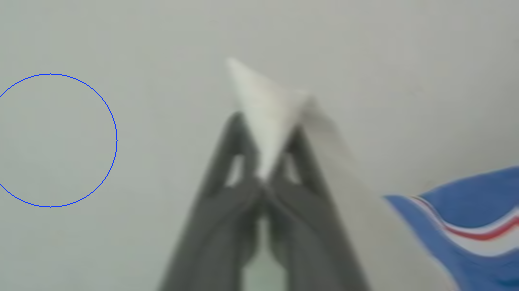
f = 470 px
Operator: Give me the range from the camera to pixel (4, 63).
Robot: About 0.383 m
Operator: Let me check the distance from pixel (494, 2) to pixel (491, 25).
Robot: About 0.020 m
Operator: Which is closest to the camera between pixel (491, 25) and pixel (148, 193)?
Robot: Pixel (491, 25)
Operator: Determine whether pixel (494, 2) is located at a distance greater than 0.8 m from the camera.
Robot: No
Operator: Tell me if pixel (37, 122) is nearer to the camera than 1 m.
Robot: Yes
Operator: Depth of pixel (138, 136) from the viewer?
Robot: About 0.418 m
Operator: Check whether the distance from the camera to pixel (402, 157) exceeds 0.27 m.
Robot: Yes
